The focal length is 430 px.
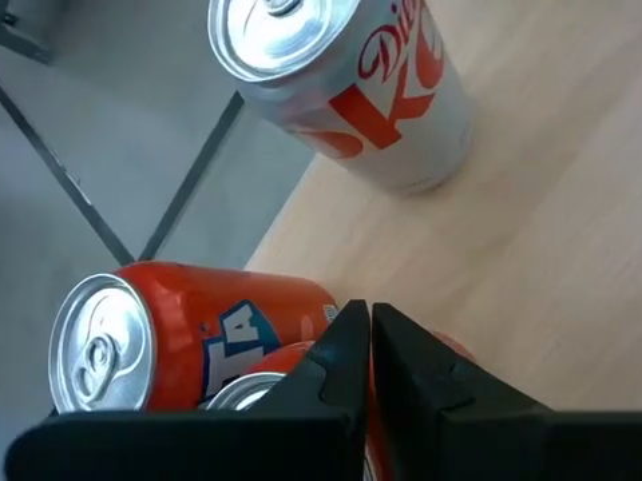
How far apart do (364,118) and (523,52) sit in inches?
4.70

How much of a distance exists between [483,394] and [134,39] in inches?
91.90

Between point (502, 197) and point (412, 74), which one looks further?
point (502, 197)

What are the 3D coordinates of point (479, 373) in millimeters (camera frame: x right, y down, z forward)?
(25, 21, 68)

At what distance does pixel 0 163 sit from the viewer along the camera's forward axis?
2522 mm

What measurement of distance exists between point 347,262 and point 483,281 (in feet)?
0.24

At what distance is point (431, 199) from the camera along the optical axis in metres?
0.22

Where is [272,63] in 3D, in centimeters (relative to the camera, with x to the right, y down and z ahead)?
(-1.3, -4.9, 12.0)

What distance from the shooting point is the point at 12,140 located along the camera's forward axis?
2.48 meters

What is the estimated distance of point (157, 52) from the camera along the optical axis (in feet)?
6.28

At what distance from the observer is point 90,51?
2.18 meters

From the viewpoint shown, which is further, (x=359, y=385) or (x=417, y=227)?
(x=417, y=227)

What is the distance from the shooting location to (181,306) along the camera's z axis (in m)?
0.14

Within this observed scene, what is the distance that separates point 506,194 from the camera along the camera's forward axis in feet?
0.66

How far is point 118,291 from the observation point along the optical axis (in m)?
0.14

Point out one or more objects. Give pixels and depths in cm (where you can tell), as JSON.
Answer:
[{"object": "Diet Coke can", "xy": [340, 80], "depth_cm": 11.9}, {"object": "red Fanta can", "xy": [249, 396]}]

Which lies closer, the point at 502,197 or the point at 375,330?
the point at 375,330

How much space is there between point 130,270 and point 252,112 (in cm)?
153.6
